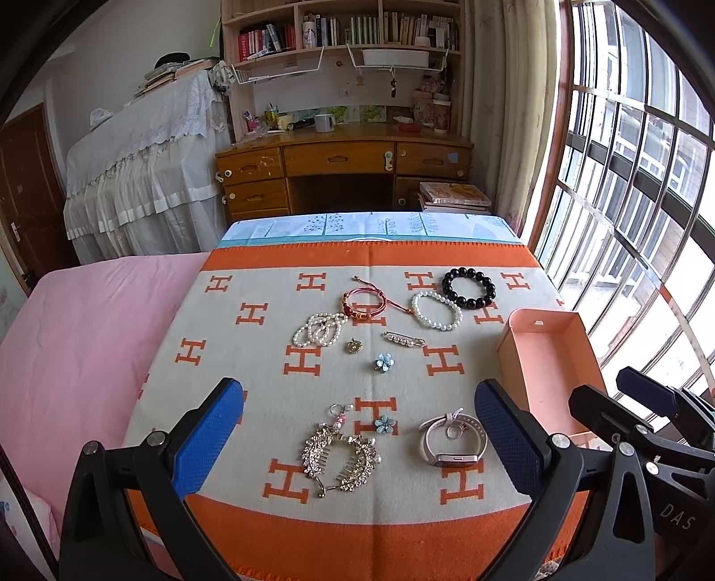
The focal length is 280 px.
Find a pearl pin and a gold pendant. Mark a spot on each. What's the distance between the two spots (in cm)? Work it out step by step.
Pearl pin: pixel (405, 338), depth ≈ 34.6 cm
Gold pendant: pixel (354, 345), depth ≈ 33.9 cm
Difference across the image ≈ 6.5 cm
Depth difference = 34.6 - 33.9 = 0.7 cm
Distance = √(difference across the image² + depth difference²) = √(6.5² + 0.7²) = 6.5 cm
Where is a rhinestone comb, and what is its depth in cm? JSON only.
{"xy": [342, 456], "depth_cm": 24.5}
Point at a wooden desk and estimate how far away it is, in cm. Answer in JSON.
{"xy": [344, 161], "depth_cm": 108.0}
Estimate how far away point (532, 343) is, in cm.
32.0
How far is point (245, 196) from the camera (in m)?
1.202
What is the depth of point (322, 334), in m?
0.359
